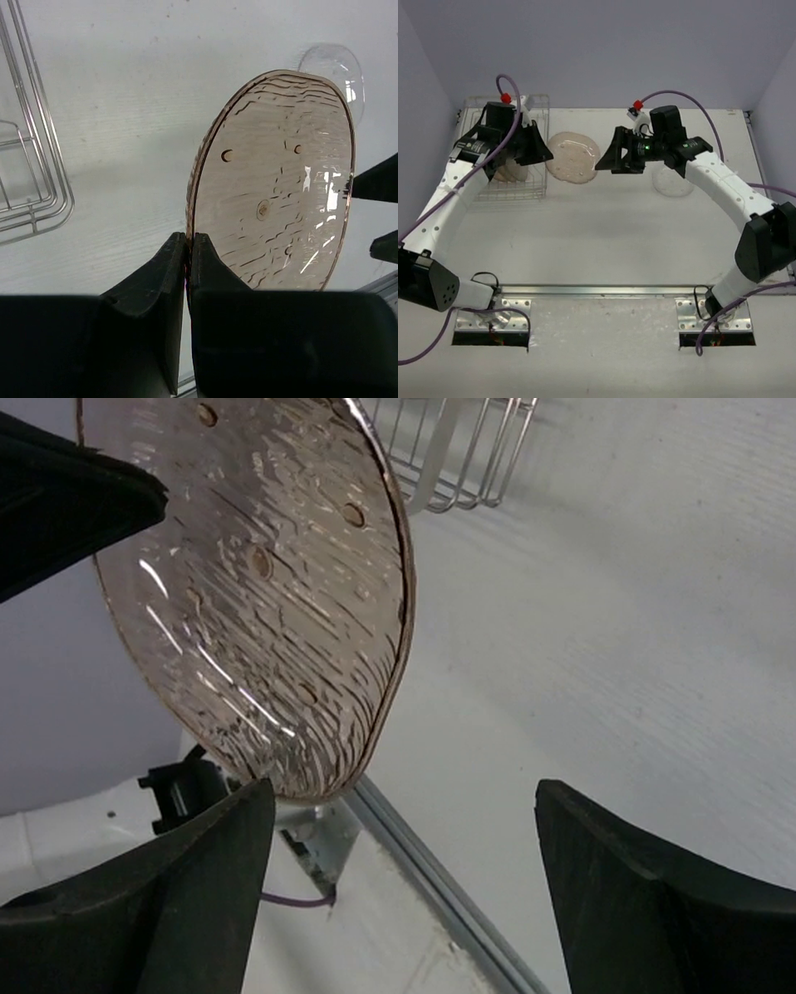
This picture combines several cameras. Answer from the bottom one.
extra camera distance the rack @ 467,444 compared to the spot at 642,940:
348 mm
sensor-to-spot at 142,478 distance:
198 mm
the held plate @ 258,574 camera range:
191 mm
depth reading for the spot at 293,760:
187 mm
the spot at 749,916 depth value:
57 mm
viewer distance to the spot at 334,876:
584 mm
